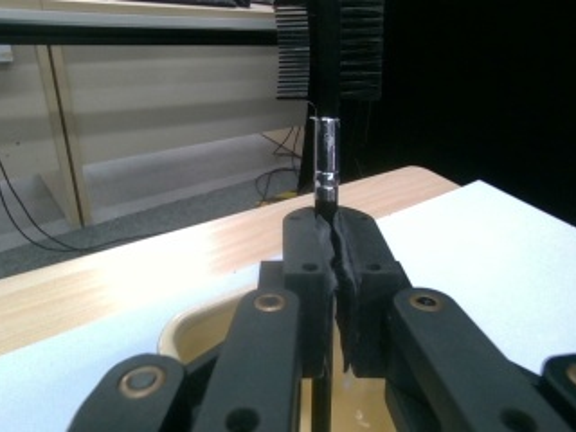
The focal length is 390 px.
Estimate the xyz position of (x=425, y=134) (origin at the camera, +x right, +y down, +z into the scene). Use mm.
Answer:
(426, -254, 1206)

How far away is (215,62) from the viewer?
1.422 meters

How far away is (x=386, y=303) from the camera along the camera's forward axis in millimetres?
77

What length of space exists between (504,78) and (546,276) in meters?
0.767

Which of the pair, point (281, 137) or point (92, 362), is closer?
point (92, 362)

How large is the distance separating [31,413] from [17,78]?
1139 millimetres

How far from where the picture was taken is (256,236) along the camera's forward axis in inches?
15.69

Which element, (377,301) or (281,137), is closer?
(377,301)

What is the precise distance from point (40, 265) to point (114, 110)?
21.80 inches

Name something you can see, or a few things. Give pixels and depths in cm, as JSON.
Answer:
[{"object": "comb brush", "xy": [328, 108], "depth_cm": 9.8}]

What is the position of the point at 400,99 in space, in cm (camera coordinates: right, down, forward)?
(36.6, -37.8, 126.6)

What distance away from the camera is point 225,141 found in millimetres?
1806

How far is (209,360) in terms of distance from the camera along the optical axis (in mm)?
67

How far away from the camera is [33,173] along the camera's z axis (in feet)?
3.905

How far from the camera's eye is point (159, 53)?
4.194ft

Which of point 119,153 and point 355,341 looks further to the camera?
point 119,153

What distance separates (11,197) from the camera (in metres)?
1.225

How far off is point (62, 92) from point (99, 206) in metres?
0.467
